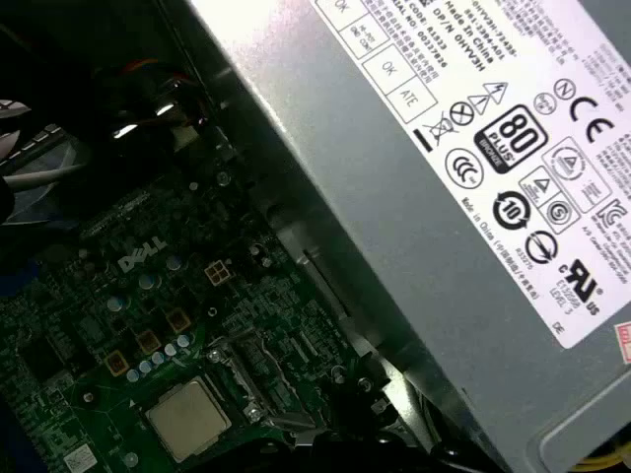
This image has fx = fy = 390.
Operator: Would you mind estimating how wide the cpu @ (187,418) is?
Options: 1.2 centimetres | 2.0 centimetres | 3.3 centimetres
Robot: 3.3 centimetres
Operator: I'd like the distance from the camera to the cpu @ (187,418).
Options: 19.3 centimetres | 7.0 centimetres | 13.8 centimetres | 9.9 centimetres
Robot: 19.3 centimetres
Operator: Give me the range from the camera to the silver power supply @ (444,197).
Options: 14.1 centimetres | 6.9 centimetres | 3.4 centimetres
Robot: 6.9 centimetres
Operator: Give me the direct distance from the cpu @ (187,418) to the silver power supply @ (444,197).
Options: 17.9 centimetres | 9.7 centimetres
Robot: 17.9 centimetres
